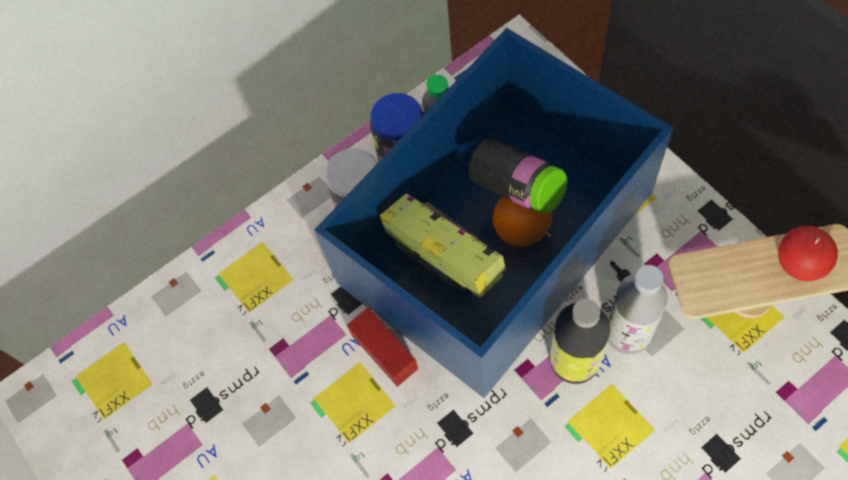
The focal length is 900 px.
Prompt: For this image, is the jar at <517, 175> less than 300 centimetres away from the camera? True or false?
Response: true

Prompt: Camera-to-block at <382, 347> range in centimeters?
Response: ~115.9 centimetres

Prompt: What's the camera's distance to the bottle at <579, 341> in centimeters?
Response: ~104.0 centimetres

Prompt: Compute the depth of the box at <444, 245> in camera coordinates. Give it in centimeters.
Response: ~110.8 centimetres

